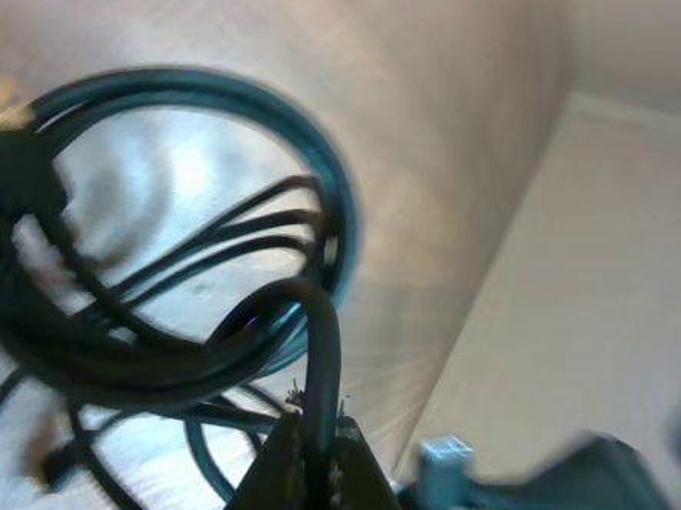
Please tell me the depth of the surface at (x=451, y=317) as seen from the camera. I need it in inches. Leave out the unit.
29.3
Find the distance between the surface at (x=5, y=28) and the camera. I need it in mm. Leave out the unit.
130
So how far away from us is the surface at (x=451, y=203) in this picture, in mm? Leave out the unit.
507
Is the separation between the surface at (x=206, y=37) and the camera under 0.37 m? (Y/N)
Y
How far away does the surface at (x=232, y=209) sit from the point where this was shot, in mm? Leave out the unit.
233
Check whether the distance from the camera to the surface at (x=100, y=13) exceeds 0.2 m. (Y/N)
N
